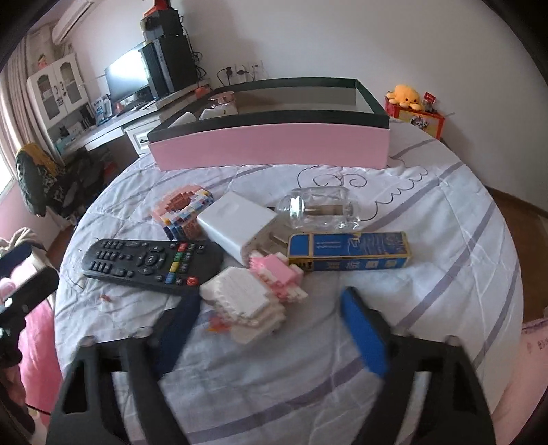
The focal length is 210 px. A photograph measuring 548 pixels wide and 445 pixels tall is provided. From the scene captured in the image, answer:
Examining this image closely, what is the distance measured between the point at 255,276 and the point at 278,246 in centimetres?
3.4

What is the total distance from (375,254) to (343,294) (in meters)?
0.030

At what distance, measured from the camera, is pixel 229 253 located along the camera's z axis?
0.143 m

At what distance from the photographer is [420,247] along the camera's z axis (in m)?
0.119

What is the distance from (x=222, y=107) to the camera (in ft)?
0.810

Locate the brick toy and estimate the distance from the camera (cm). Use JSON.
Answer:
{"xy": [250, 305], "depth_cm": 9.4}

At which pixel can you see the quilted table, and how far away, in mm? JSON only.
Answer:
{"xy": [445, 219], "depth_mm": 129}

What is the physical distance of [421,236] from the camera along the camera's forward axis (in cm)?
12.5

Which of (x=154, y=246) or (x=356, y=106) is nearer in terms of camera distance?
(x=154, y=246)

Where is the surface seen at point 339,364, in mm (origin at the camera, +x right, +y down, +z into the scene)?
(35, 64, 87)

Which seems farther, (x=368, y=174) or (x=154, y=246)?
(x=368, y=174)

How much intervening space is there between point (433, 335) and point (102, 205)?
14.31 inches

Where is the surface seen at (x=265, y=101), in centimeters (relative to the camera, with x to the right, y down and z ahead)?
(-0.8, -25.9, 35.2)

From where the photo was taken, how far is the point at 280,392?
8.2 centimetres

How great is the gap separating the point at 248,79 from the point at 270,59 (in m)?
0.188

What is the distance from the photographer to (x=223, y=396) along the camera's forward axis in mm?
82

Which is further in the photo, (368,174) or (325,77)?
(325,77)

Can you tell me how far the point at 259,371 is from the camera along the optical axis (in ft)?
0.297

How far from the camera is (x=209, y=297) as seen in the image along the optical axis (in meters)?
0.103
